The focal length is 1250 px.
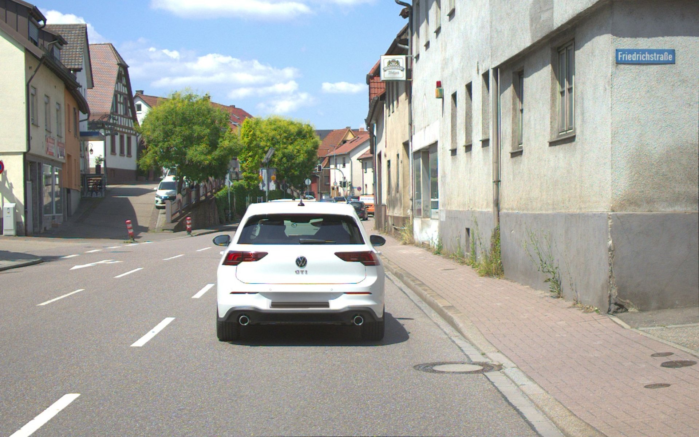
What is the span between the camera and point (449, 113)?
29.0 metres

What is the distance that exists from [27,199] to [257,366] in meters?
37.3

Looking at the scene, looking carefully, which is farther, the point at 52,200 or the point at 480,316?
the point at 52,200

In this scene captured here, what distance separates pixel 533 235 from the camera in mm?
17974

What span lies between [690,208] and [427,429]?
6.14m

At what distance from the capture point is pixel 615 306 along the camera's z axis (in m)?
13.2

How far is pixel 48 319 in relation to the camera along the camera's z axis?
15141mm

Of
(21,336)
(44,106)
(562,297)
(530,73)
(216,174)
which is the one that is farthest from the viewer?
(216,174)

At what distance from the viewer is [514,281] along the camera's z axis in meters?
19.4

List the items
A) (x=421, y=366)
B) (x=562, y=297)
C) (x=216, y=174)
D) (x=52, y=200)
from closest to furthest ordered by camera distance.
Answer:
(x=421, y=366)
(x=562, y=297)
(x=52, y=200)
(x=216, y=174)

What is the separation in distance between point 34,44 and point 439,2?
2091 cm

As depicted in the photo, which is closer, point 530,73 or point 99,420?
point 99,420

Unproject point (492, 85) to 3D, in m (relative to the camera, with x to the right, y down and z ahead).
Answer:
(2.62, -2.31, 22.53)

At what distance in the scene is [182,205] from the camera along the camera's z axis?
62097 mm

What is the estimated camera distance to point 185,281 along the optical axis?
72.8 feet

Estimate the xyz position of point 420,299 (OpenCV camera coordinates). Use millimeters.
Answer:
(1098, 1282, 18756)

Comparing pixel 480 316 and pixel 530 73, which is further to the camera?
pixel 530 73

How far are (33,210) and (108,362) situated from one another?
36975 mm

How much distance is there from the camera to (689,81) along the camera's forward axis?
13235 millimetres

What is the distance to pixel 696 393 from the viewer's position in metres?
8.92

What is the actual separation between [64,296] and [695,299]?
9.61 m

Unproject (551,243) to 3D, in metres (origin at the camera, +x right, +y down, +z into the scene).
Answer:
(2.74, 0.39, 16.71)

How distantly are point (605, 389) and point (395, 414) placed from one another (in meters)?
1.77
